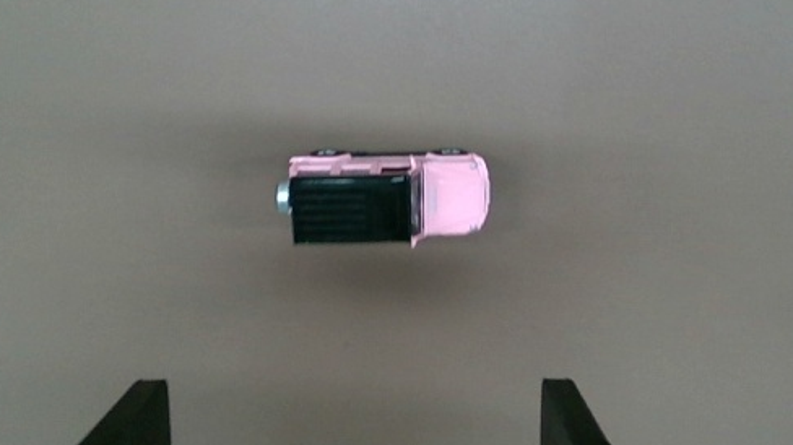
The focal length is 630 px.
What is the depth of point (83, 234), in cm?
42.7
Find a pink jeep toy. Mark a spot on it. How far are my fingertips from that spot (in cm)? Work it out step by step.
Where the fingertips would meet: at (357, 389), depth ≈ 16.4 cm
Pink jeep toy: at (338, 197), depth ≈ 37.4 cm
Ahead = object depth - fingertip depth = 37.4 - 16.4 = 21.0 cm
Right of the fingertips ≈ -2.4 cm
Down from the fingertips ≈ -3.5 cm
Straight-line distance = √(ahead² + right² + down²) = √(21.0² + (-2.4)² + (-3.5)²) = 21.4 cm
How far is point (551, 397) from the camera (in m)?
0.144
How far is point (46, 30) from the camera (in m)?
0.399
